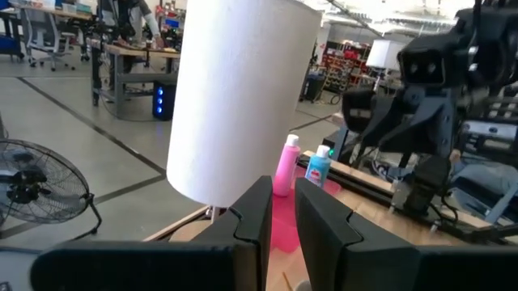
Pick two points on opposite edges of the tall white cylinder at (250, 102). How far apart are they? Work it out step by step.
Actual span ≈ 14.3 cm
Edge pixels: (177, 93), (295, 108)
Span in pixels = √((295 - 177)² + (108 - 93)²) = 119 px
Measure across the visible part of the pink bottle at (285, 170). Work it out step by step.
Actual span ≈ 17.0 cm
Edge pixels: (279, 196), (295, 135)
Span in pixels = √((295 - 279)² + (196 - 135)²) = 63 px
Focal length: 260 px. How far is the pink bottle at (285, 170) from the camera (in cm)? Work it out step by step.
Depth = focal length × actual span / span in pixels = 260 × 17.0 / 63 = 70.2 cm
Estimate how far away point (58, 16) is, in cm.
486.8
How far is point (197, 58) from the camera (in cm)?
27.5
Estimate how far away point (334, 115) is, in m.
1.837
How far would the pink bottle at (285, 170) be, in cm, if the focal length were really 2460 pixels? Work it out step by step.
Depth = focal length × actual span / span in pixels = 2460 × 17.0 / 63 = 663.8 cm
